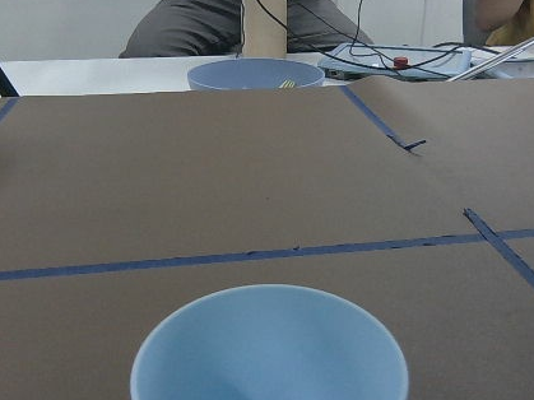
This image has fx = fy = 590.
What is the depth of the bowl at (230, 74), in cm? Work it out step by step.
True size ≈ 20.0 cm
Opposite edges: (187, 75), (322, 71)
Size in pixels = √((322 − 187)² + (75 − 71)²) = 135 px
Depth = focal length × true size / size in pixels = 590 × 20.0 / 135 = 87.4 cm
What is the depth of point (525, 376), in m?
0.282
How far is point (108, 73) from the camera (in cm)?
124.7
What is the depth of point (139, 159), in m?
0.533
